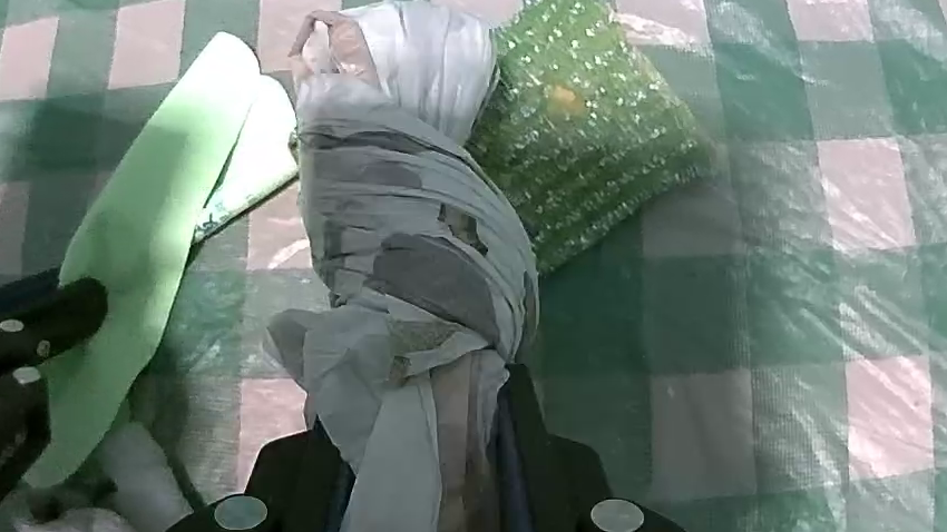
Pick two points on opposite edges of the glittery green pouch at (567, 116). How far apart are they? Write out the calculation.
True size ≈ 6.8 cm
Endpoints: (508, 24), (631, 215)
Size in the image = √((631 − 508)² + (215 − 24)²) = 227 px
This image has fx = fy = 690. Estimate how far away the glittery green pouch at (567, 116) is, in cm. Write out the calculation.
Depth = focal length × true size ÷ size in the image = 690 × 6.8 ÷ 227 = 20.7 cm
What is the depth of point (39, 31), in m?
0.238
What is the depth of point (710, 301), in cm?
18.3
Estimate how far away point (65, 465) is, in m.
0.180
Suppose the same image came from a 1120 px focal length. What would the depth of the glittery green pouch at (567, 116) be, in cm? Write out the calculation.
Depth = focal length × true size ÷ size in the image = 1120 × 6.8 ÷ 227 = 33.6 cm
